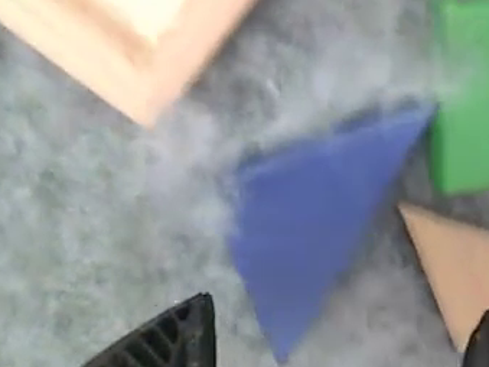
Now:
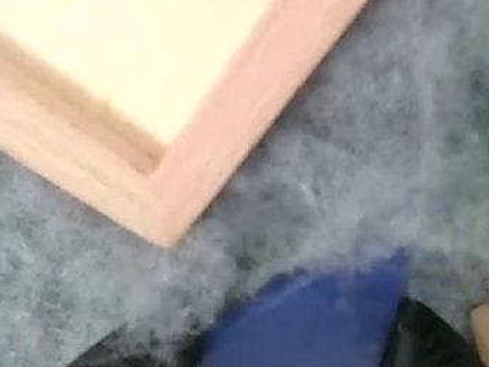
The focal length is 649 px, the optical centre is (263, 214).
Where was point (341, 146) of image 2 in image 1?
[300, 47]
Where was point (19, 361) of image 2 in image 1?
[21, 237]
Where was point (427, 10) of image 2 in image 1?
out of view
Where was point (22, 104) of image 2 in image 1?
out of view
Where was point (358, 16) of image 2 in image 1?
out of view
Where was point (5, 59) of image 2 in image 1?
out of view
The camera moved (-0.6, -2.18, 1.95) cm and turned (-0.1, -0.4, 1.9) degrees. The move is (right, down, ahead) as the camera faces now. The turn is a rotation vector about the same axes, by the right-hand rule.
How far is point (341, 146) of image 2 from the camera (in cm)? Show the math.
In image 1: (300, 47)
Lens distortion: small
Corrected for the turn = (300, 47) rotated by (0.1, 0.4, -1.9) degrees = (299, 45)
Shift in y = 45 - 146 = -101 px
Pixels from centre = 45 - 214 = -169 px
Depth = (focal length * move down - pixels from centre * move ahead) / shift = (649 * (-2.18) - (-169) * 1.95) / (-101) = (-1414.82 - (-329.55)) / (-101) = -1085.27 / (-101) = 10.7 cm
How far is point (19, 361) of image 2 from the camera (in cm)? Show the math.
In image 1: (21, 237)
Lens distortion: small
Corrected for the turn = (21, 237) rotated by (0.1, 0.4, -1.9) degrees = (27, 244)
Shift in y = 244 - 361 = -117 px
Pixels from centre = 244 - 214 = 30 px
Depth = (focal length * move down - pixels from centre * move ahead) / shift = (649 * (-2.18) - 30 * 1.95) / (-117) = (-1414.82 - 58.5) / (-117) = -1473.32 / (-117) = 12.6 cm
